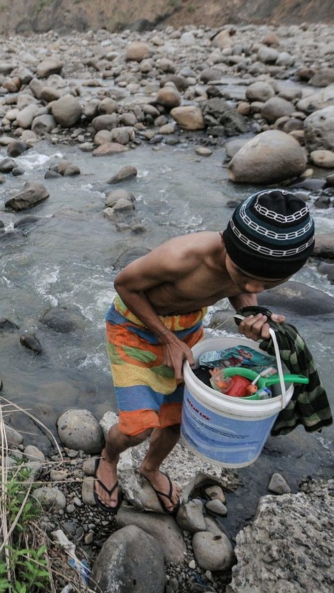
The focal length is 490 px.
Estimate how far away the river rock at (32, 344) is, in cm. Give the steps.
Edge pixels: (21, 335), (43, 351)
Real size ≈ 22.8 cm
Apparent size = √((43 − 21)² + (351 − 335)²) = 27 px
Depth = focal length × real size ÷ apparent size = 490 × 22.8 ÷ 27 = 413.8 cm
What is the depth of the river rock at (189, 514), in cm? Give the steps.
Edge pixels: (193, 499), (193, 534)
Real size ≈ 18.1 cm
Apparent size = 534 − 499 = 35 px
Depth = focal length × real size ÷ apparent size = 490 × 18.1 ÷ 35 = 253.4 cm
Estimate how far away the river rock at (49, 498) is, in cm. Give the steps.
Edge pixels: (33, 496), (65, 496)
Real size ≈ 16.5 cm
Apparent size = 65 − 33 = 32 px
Depth = focal length × real size ÷ apparent size = 490 × 16.5 ÷ 32 = 252.7 cm
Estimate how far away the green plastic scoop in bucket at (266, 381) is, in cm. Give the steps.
Edge pixels: (223, 373), (307, 384)
Real size ≈ 34.2 cm
Apparent size = √((307 − 223)² + (384 − 373)²) = 85 px
Depth = focal length × real size ÷ apparent size = 490 × 34.2 ÷ 85 = 197.2 cm
